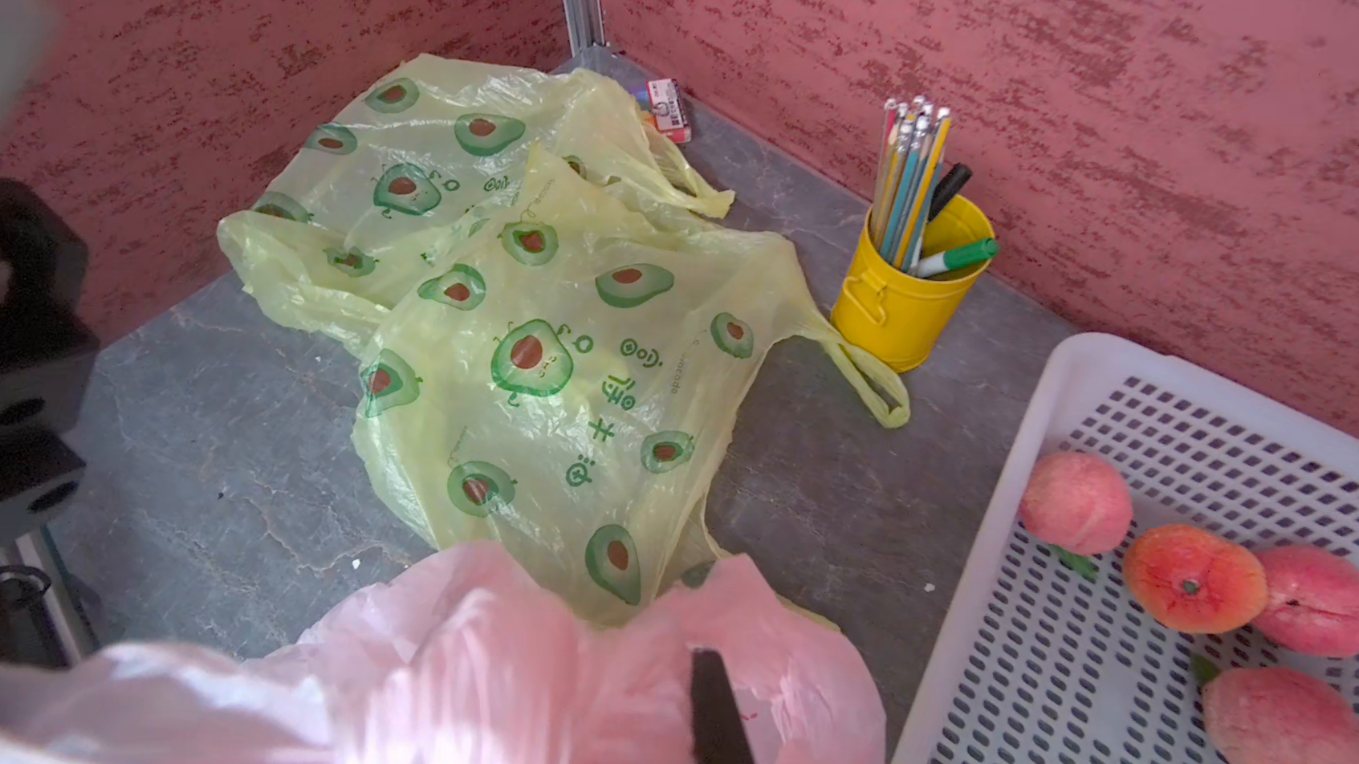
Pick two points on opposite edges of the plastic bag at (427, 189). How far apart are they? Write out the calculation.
True size ≈ 37.6 cm
Opposite edges: (233, 264), (639, 109)
Size in the image = √((639 − 233)² + (264 − 109)²) = 435 px
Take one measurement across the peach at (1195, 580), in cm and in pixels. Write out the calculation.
True size ≈ 6.0 cm
Opposite edges: (1174, 629), (1215, 536)
Size in the image = √((1215 − 1174)² + (629 − 536)²) = 102 px
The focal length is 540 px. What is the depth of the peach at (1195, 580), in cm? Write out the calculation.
Distance from the camera = focal length × true size ÷ size in the image = 540 × 6.0 ÷ 102 = 31.8 cm
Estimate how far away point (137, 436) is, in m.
0.456
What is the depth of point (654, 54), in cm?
69.8
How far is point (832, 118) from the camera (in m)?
0.570
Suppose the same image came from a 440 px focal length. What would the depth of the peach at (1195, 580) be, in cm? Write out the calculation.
Distance from the camera = focal length × true size ÷ size in the image = 440 × 6.0 ÷ 102 = 25.9 cm
